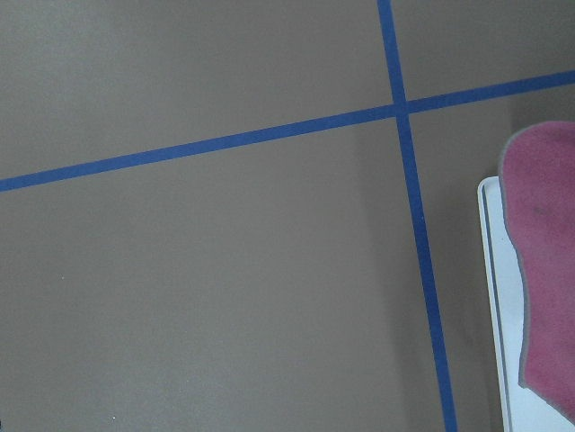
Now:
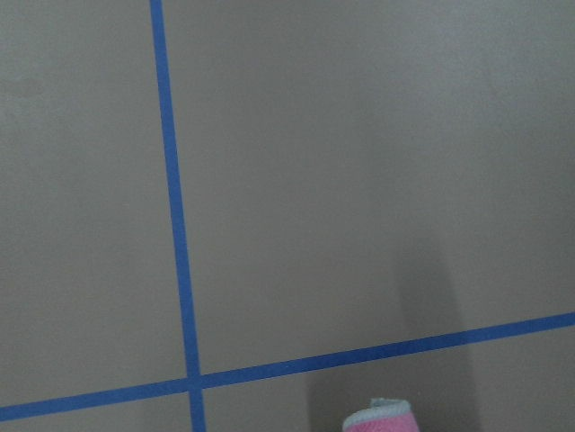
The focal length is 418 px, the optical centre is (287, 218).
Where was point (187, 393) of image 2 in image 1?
[394, 118]
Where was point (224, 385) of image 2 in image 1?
[429, 110]
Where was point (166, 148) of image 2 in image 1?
out of view
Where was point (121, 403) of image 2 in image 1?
[334, 128]
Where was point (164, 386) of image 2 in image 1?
[373, 112]
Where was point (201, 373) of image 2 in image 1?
[407, 99]
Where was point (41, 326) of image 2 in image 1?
[256, 61]
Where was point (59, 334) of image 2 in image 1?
[273, 68]
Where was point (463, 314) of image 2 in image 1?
out of view
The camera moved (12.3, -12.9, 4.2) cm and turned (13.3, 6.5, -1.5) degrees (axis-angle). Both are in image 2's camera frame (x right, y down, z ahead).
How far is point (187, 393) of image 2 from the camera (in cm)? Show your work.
Same point in image 1: (394, 118)
Lens distortion: small
Without the rotation = (394, 118) rotated by (-13.3, -6.5, 1.5) degrees = (344, 220)
Parallax in y = 220 - 393 = -173 px
Pixels from centre = 220 - 218 = 2 px
Depth = (focal length · move down - pixels from centre · move ahead) / parallax = (418 · (-12.9) - 2 · 4.2) / (-173) = (-5392.2 - 8.4) / (-173) = -5400.6 / (-173) = 31.2 cm
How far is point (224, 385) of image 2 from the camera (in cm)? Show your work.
Same point in image 1: (429, 110)
Lens distortion: small
Without the rotation = (429, 110) rotated by (-13.3, -6.5, 1.5) degrees = (376, 214)
Parallax in y = 214 - 385 = -171 px
Pixels from centre = 214 - 218 = -4 px
Depth = (focal length · move down - pixels from centre · move ahead) / parallax = (418 · (-12.9) - (-4) · 4.2) / (-171) = (-5392.2 - (-16.8)) / (-171) = -5375.4 / (-171) = 31.4 cm
